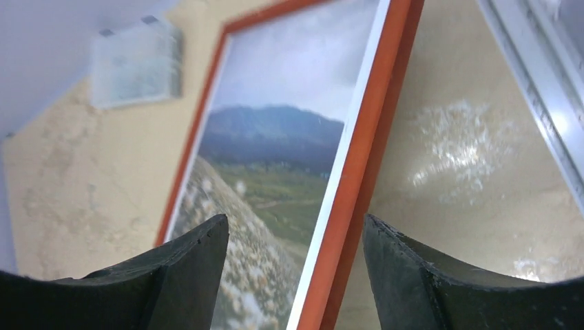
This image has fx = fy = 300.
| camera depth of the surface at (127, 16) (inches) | 22.0 |
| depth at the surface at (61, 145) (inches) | 27.0 |
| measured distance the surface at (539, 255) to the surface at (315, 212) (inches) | 9.9 |
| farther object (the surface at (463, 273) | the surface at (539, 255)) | surface at (539, 255) |
